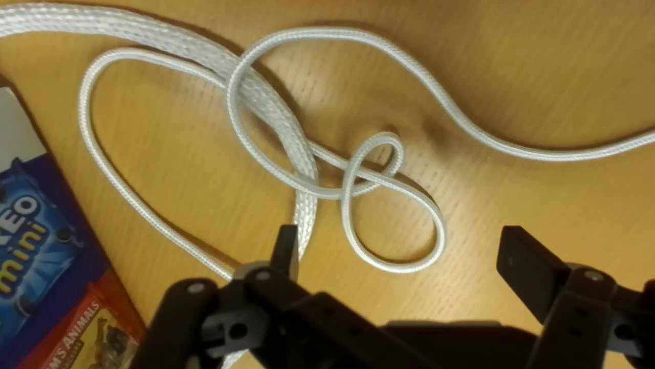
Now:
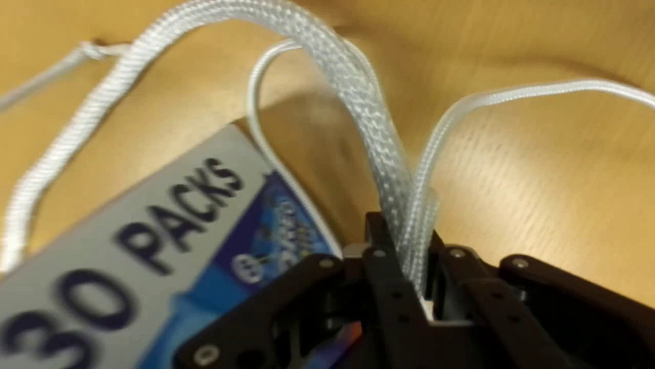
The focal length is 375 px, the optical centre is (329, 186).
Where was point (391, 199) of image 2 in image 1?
moved
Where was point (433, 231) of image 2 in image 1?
on the gripper
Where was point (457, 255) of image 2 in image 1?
on the gripper
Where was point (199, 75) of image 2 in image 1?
out of view
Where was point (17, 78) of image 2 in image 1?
out of view
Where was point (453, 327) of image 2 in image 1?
on the gripper
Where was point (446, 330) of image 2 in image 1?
on the gripper
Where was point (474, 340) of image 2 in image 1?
on the gripper
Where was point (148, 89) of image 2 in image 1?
out of view
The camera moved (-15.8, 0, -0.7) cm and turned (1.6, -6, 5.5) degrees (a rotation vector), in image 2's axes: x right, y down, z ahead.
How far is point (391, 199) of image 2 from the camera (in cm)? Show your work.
Same point in image 1: it moved, so can't triangulate
Depth ≈ 14.7 cm
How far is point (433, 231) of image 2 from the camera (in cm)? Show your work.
Same point in image 1: it moves with the camera, so can't triangulate
Depth ≈ 14.7 cm
